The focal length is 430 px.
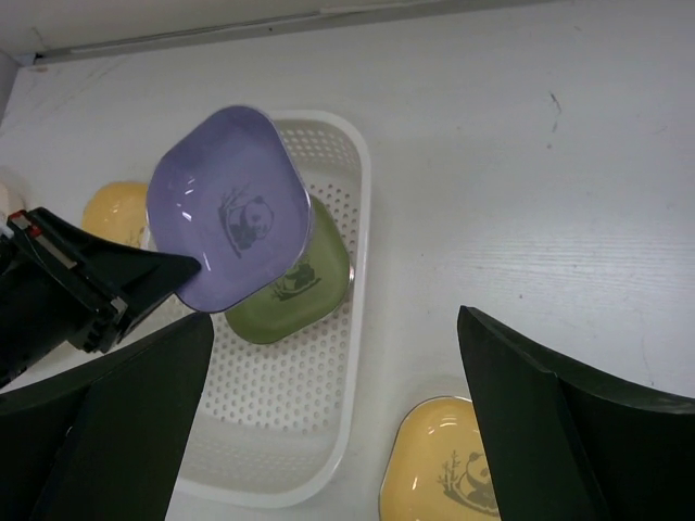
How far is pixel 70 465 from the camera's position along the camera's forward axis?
0.07 metres

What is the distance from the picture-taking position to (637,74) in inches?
16.21

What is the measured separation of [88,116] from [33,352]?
1.663ft

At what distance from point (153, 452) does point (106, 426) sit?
24 millimetres

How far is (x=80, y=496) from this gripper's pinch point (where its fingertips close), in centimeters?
8.7

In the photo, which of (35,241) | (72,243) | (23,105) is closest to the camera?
(35,241)

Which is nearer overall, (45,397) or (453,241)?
(45,397)

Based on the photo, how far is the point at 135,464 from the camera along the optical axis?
96mm

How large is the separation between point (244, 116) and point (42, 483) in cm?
30.7

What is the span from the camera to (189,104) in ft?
1.90

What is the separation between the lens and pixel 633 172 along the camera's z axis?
0.39 metres

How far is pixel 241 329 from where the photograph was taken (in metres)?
0.43

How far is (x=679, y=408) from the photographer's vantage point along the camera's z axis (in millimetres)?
61

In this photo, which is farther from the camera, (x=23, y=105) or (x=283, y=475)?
(x=23, y=105)

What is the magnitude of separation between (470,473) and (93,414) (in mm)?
369

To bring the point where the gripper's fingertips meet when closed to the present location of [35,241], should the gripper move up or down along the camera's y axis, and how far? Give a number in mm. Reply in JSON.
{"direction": "up", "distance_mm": 33}

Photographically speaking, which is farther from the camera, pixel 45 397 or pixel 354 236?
pixel 354 236

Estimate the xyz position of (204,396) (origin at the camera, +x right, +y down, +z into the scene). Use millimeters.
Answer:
(-159, 146, 468)

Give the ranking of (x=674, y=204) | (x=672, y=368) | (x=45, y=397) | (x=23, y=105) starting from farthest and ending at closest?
(x=23, y=105)
(x=674, y=204)
(x=672, y=368)
(x=45, y=397)

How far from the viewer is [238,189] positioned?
14.32 inches

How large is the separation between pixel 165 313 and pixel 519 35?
48.9 centimetres

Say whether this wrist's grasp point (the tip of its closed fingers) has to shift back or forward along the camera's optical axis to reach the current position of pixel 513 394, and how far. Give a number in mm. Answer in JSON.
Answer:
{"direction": "back", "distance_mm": 50}

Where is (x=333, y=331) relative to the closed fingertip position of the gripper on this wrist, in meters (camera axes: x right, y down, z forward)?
(-0.011, 0.050, 0.292)

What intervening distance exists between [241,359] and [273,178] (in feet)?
0.71

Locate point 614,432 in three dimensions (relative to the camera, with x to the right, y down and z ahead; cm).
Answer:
(3.8, 2.4, 6.1)

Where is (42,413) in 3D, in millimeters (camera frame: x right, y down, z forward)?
(-49, 24, 68)

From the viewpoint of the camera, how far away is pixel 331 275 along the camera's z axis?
436mm
